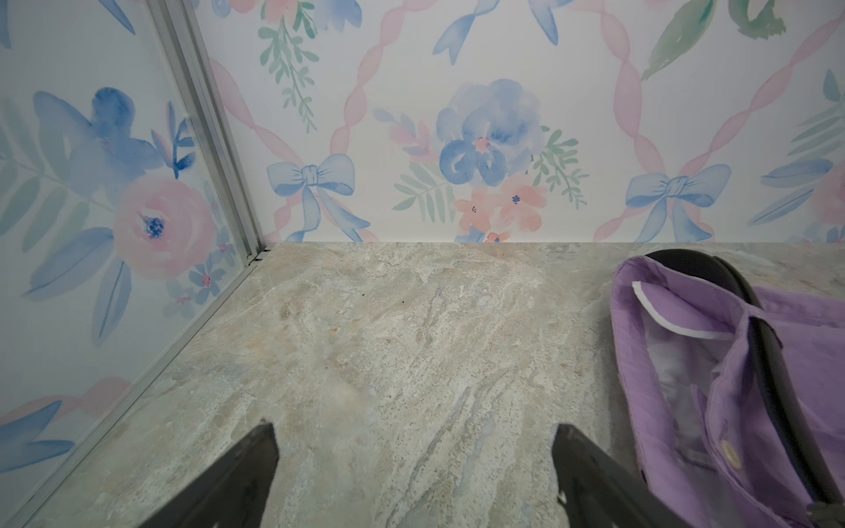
How far am I from the small pale button seen at x=732, y=457, measured at the fingertips?
Answer: 0.215m
